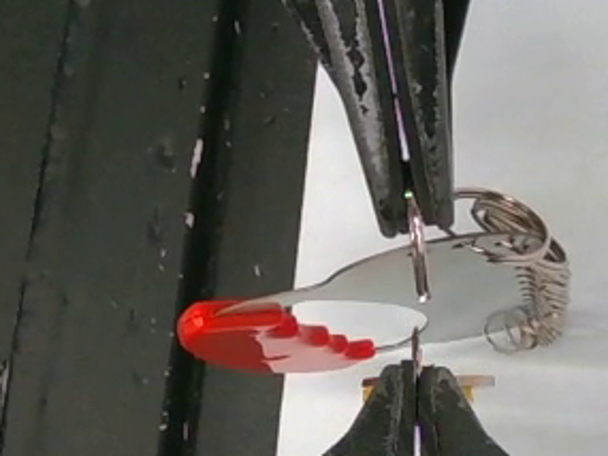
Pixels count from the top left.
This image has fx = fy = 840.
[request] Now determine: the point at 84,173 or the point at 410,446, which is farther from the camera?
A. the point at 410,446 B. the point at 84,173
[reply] B
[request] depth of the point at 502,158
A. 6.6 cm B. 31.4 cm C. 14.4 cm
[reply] B
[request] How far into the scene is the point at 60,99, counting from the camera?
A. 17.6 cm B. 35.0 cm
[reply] B
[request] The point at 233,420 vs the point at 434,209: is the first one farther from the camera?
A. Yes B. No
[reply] A
